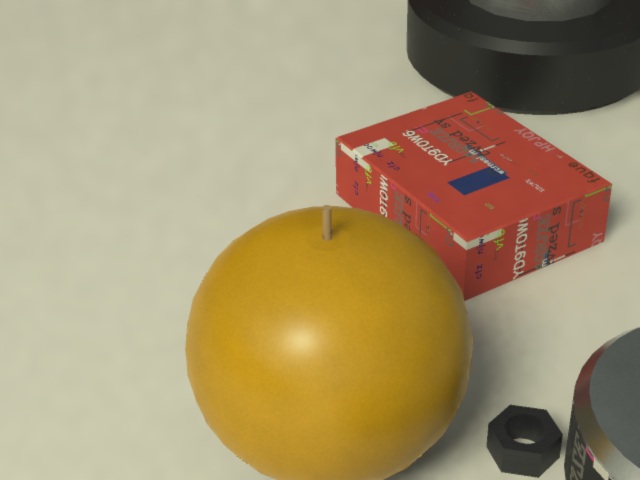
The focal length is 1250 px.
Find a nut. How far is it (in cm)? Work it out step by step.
Pixel: (528, 429)
Opposite edges: (487, 435), (560, 446)
Size in pixels = sqrt((560 - 487)^2 + (446 - 435)^2) = 74 px
Actual size: about 2.2 cm
Distance = focal length * actual size / size in pixels = 1250 * 2.2 / 74 = 37.2 cm
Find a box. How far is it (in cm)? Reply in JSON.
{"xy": [475, 190], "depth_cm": 44.8}
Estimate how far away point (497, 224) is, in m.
0.430
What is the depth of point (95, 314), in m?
0.437
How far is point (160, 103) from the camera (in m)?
0.559
